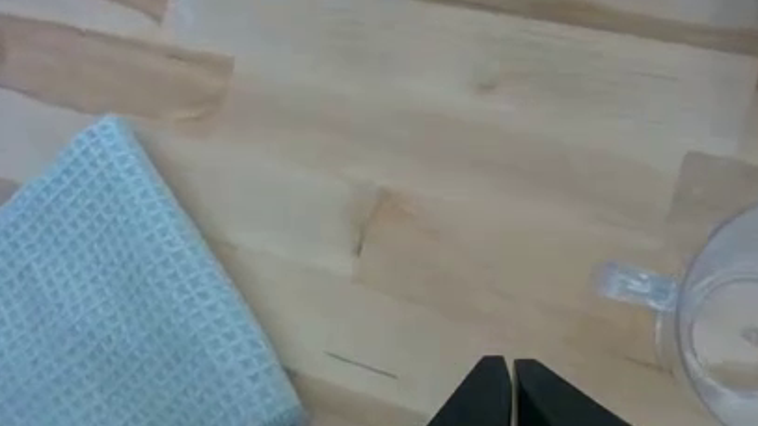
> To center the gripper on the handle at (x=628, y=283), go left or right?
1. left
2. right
2. right
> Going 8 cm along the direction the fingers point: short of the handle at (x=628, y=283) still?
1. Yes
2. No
1. Yes
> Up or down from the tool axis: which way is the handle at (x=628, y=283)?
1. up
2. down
2. down
